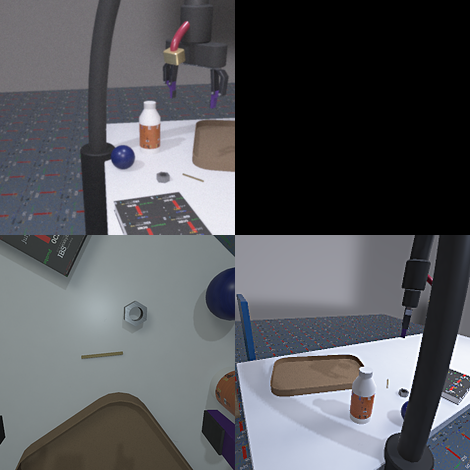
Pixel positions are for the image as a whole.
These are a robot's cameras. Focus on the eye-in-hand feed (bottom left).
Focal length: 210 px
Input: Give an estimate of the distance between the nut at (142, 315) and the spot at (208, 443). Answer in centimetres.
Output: 22.2 cm
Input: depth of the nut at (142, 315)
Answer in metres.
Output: 0.254 m
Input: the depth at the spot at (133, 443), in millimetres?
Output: 308 mm
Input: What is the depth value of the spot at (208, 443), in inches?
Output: 12.7 in
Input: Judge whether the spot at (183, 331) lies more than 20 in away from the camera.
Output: nope
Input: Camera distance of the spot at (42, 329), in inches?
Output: 10.1 in
